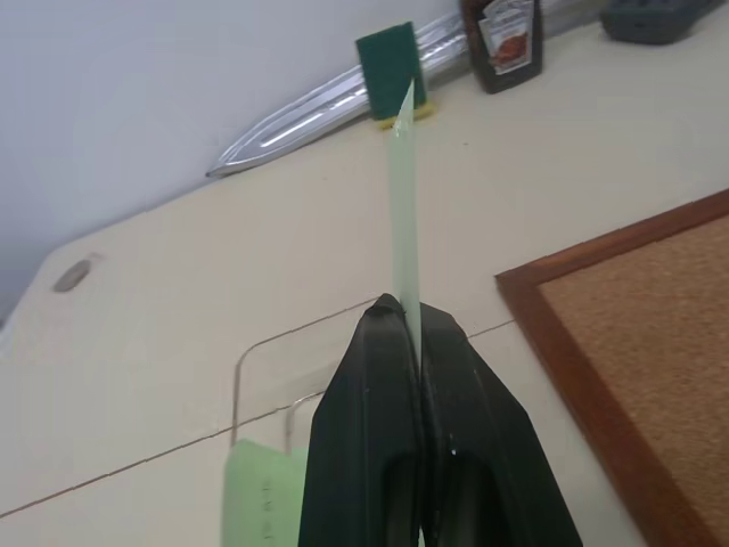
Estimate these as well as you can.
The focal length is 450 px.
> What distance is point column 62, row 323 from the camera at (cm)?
roughly 46.3 centimetres
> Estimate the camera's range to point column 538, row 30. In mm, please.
roughly 450 millimetres
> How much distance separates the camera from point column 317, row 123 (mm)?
roughly 545 millimetres
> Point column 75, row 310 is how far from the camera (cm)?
roughly 47.1 centimetres
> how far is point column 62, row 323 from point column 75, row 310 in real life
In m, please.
roughly 0.017 metres
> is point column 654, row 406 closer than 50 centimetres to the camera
yep
